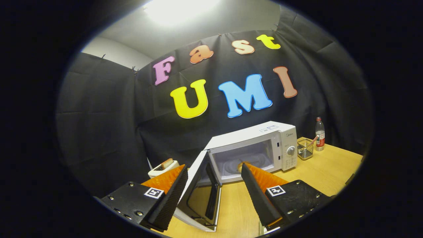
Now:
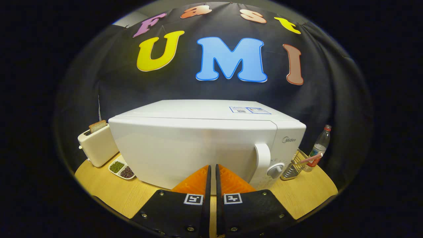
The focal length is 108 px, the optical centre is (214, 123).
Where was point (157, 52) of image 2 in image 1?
[192, 101]
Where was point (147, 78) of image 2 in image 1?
[191, 122]
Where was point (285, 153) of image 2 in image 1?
[291, 141]
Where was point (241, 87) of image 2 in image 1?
[258, 114]
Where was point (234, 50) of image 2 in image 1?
[245, 89]
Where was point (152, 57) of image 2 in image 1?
[189, 106]
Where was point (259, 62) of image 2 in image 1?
[263, 92]
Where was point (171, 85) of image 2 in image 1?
[212, 124]
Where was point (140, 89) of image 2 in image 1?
[188, 130]
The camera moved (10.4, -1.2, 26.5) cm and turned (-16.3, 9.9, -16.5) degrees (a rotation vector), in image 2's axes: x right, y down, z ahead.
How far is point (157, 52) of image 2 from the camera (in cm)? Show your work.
Same point in image 1: (192, 101)
Lens distortion: too large to triangulate
Estimated depth ~ 41.0 cm
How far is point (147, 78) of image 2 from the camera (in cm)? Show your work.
Same point in image 1: (191, 122)
Lens distortion: too large to triangulate
Estimated depth ~ 46.2 cm
